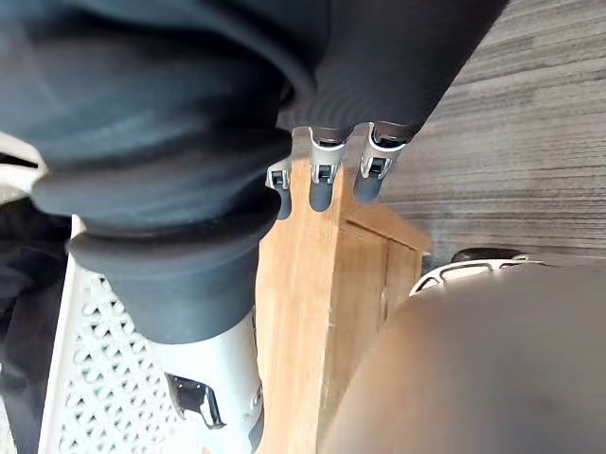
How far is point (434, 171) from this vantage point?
0.54 m

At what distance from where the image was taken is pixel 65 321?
17.1 centimetres

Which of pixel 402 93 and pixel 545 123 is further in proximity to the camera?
pixel 545 123

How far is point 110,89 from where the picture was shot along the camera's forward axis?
0.04 m

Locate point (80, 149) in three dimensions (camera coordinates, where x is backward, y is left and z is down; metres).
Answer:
(-0.043, 0.033, -0.013)

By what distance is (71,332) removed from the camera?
0.17 metres

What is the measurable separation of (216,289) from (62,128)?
36 millimetres

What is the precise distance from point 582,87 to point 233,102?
24.79 inches

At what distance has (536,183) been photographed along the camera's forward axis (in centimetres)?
46.2

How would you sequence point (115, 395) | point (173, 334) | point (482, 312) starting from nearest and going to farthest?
point (173, 334) → point (482, 312) → point (115, 395)

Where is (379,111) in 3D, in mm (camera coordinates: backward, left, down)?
(-83, -24, -37)

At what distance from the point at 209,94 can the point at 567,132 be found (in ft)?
1.99

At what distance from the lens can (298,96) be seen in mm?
63

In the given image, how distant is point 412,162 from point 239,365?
0.57 meters

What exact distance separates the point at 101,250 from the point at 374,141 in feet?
0.40

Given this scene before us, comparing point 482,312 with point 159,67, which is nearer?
point 159,67

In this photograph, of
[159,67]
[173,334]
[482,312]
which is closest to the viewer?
[159,67]

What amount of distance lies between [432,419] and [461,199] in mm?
521

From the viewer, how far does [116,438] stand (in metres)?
0.23

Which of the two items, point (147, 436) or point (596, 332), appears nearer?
point (596, 332)

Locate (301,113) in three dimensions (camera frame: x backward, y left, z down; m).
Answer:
(-0.077, -0.002, -0.034)

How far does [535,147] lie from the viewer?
1.512ft

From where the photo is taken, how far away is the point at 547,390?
0.10m
